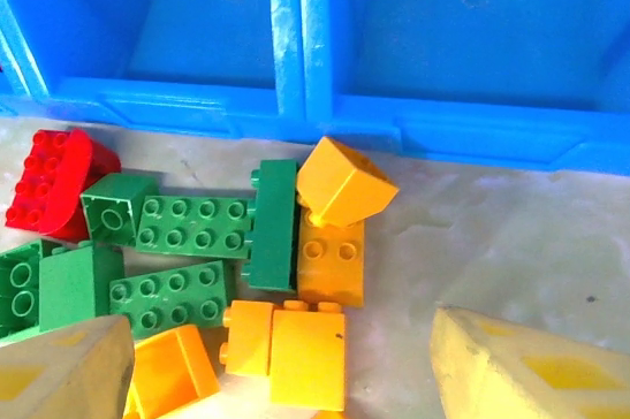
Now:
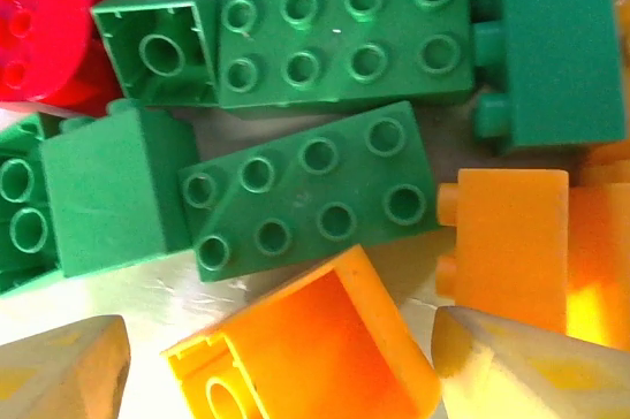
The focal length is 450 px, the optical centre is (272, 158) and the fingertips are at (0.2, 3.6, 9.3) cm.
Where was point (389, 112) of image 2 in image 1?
[210, 265]
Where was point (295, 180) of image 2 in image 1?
[164, 293]
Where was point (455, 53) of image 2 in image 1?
[239, 242]
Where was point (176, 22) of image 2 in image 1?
[120, 206]
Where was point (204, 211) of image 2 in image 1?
[118, 303]
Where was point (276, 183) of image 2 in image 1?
[155, 293]
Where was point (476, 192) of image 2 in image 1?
[238, 311]
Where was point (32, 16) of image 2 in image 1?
[49, 188]
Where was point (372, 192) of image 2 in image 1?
[196, 303]
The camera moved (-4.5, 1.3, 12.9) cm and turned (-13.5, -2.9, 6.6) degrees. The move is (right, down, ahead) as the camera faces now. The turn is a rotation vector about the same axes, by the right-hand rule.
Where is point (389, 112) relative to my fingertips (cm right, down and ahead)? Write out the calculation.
Match in image 1: (210, 265)
Lens distortion: small
Without the rotation = (210, 265) rotated by (13.5, 2.9, -6.6) degrees = (241, 162)
Disparity in x = 241 − 389 = -148 px
Pixels from centre = 241 − 272 = -31 px
Depth = (focal length × move right − pixels from centre × move ahead) / disparity = (450 × (-4.5) − (-31) × 12.9) / (-148) = (-2025 − (-399.9)) / (-148) = -1625.1 / (-148) = 11.0 cm
Right of the camera = (x − centre x) × depth / focal length = (389 − 272) × 11.0 / 450 = 2.9 cm
Down from the camera = (y − centre y) × depth / focal length = (112 − 158) × 11.0 / 450 = -1.1 cm
Offset = (right, down, depth) − fingertips = (2.9, -1.1, 11.0) − (0.2, 3.6, 9.3) = (2.7, -4.7, 1.7) cm
Would closing now pinch that exact spot? no
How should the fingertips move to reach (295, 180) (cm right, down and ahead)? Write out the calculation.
Match in image 1: (164, 293)
Lens distortion: small
Without the rotation = (164, 293) rotated by (13.5, 2.9, -6.6) degrees = (201, 192)
Disparity in x = 201 − 295 = -94 px
Pixels from centre = 201 − 272 = -71 px
Depth = (focal length × move right − pixels from centre × move ahead) / disparity = (450 × (-4.5) − (-71) × 12.9) / (-94) = (-2025 − (-915.9)) / (-94) = -1109.1 / (-94) = 11.8 cm
Right of the camera = (x − centre x) × depth / focal length = (295 − 272) × 11.8 / 450 = 0.6 cm
Down from the camera = (y − centre y) × depth / focal length = (180 − 158) × 11.8 / 450 = 0.6 cm
Offset = (right, down, depth) − fingertips = (0.6, 0.6, 11.8) − (0.2, 3.6, 9.3) = (0.4, -3.0, 2.5) cm
Would closing now pinch that exact spot? no
